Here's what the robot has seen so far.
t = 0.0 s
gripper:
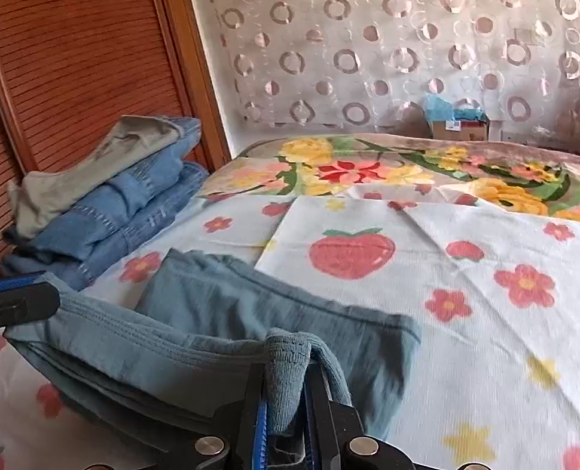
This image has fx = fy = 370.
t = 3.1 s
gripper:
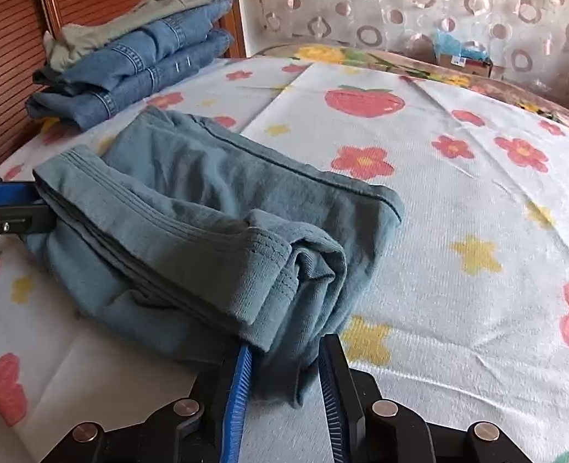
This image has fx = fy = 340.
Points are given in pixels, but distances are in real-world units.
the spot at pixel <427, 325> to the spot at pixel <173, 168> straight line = 19 centimeters
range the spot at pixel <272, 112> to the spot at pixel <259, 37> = 225 centimeters
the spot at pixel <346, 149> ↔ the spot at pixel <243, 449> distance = 21 centimeters
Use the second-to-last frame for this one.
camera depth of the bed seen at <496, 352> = 22 centimeters
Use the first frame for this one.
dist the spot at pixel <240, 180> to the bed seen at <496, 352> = 108 centimeters
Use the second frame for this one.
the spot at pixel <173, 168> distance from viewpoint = 23 centimeters
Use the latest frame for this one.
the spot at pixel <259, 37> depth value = 216 centimeters
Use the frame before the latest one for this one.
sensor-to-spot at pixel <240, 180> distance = 123 centimeters
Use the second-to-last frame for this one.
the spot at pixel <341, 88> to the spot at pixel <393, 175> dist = 112 centimeters
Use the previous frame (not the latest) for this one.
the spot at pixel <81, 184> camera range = 38 centimeters
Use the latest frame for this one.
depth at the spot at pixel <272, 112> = 31 centimeters
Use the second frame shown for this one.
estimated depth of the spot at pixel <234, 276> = 12 centimeters
